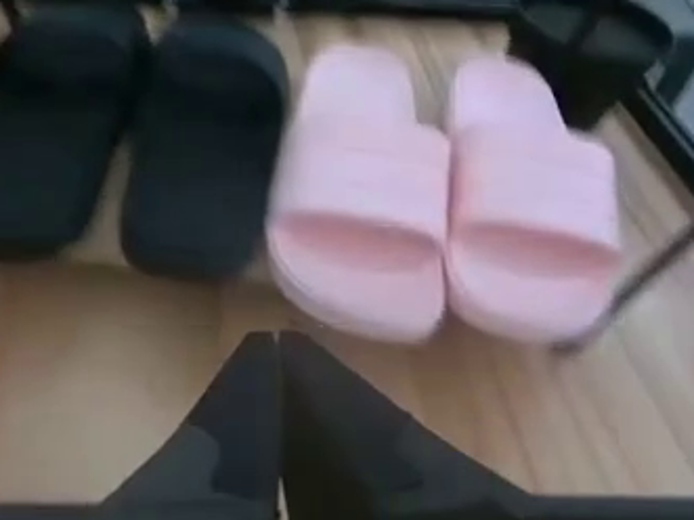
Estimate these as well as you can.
Of point column 277, row 273 and point column 30, row 28, the one in front from the camera's view is point column 277, row 273.
Point column 30, row 330 and point column 277, row 273 sit about 15.0 centimetres from each other.
The camera sees point column 137, row 219 at a depth of 34.8 centimetres.
The distance from the camera to point column 131, row 210 is 35.1 centimetres.
The image puts point column 30, row 330 at a depth of 37.3 centimetres.
